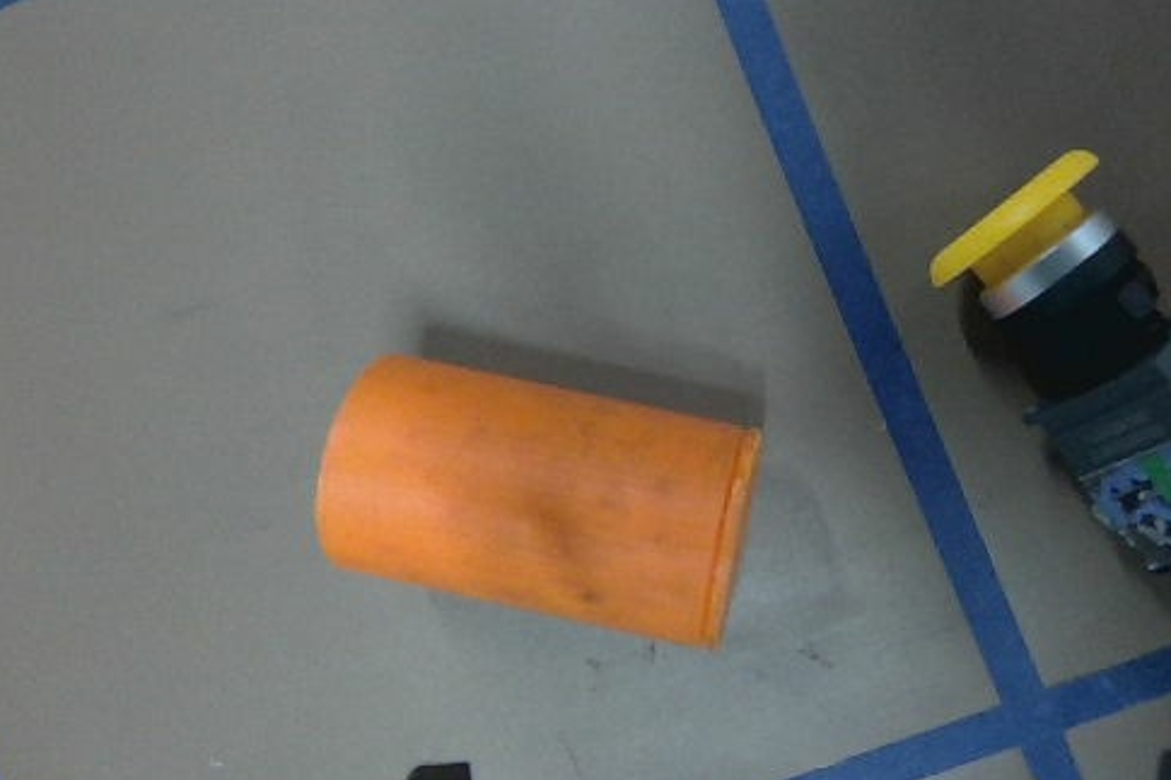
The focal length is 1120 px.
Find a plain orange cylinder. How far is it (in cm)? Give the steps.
Position in the image: (592, 510)
Endpoints: (323, 451), (741, 541)
Apparent size = sqrt((741 - 323)**2 + (541 - 451)**2) = 428 px
Real size ~ 8.3 cm
Distance = focal length * real size / apparent size = 1120 * 8.3 / 428 = 21.7 cm
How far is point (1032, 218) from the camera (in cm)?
20.5
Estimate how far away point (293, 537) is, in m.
0.262
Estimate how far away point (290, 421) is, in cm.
26.0
